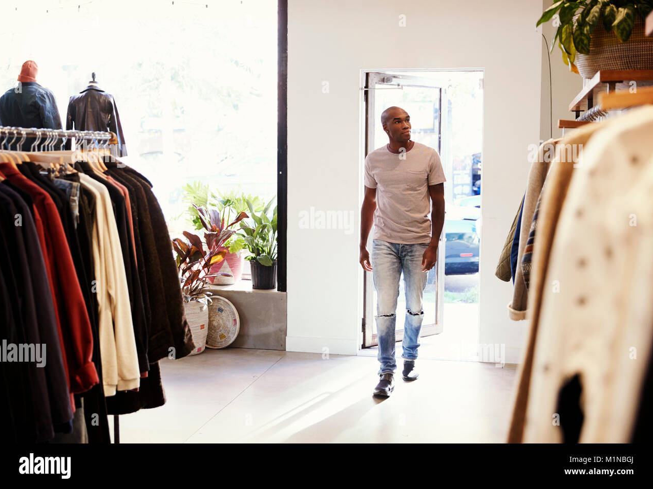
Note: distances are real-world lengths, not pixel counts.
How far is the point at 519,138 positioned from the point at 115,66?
11.1 ft

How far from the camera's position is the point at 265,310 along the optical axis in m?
4.56

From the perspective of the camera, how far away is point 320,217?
444 centimetres

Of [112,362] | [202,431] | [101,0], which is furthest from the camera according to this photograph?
[101,0]

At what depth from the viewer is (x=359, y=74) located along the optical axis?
4.27 m

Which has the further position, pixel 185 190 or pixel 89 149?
pixel 185 190

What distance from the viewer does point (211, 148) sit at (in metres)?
4.96

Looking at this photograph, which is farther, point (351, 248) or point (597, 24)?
point (351, 248)

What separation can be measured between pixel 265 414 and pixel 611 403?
275 cm

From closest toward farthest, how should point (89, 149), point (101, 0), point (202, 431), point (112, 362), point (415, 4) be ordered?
point (112, 362)
point (89, 149)
point (202, 431)
point (415, 4)
point (101, 0)

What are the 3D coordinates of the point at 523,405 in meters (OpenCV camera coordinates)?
(0.27, 0.22, 0.82)

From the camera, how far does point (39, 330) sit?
1.55 metres

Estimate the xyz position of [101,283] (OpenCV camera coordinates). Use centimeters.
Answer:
(-70, 12, 187)

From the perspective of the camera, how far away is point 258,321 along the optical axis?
15.0ft

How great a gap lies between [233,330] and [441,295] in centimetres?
165

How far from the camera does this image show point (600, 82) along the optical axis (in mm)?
1911

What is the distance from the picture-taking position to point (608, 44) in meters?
1.86

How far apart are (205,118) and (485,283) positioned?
261 cm

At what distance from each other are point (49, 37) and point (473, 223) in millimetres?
4434

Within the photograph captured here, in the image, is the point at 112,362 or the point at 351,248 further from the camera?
the point at 351,248

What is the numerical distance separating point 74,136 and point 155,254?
56 cm

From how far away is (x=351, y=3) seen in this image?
4.25 meters

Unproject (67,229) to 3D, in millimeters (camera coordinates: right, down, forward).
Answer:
(-776, -45, 1792)
